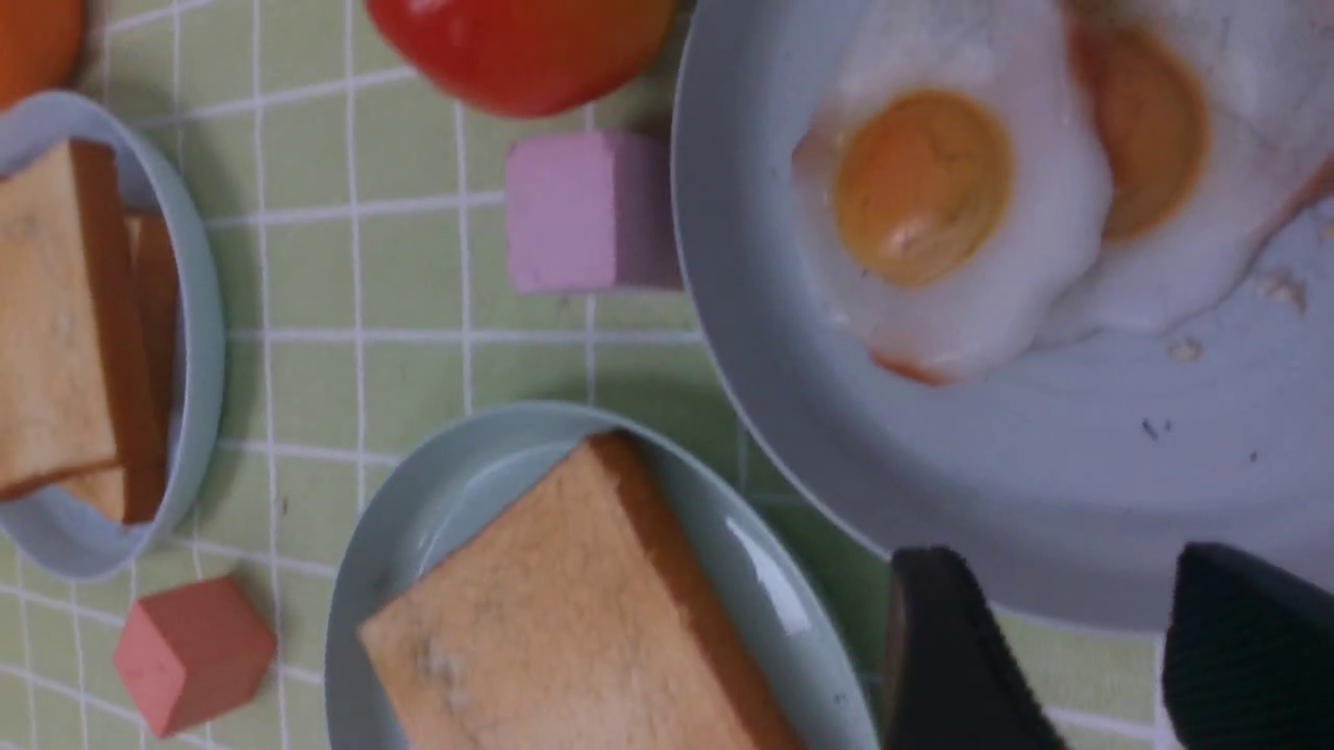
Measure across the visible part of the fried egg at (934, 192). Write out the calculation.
Real size ≈ 6.9 cm
Edge pixels: (795, 192), (1111, 192)
Apparent size = 1111 − 795 = 316 px
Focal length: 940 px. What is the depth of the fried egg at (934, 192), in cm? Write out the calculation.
Distance = focal length × real size / apparent size = 940 × 6.9 / 316 = 20.5 cm
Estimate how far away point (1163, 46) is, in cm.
18.0
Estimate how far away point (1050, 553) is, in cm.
19.3
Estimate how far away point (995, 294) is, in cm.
19.1
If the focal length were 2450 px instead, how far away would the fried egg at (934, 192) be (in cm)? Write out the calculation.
Distance = focal length × real size / apparent size = 2450 × 6.9 / 316 = 53.5 cm
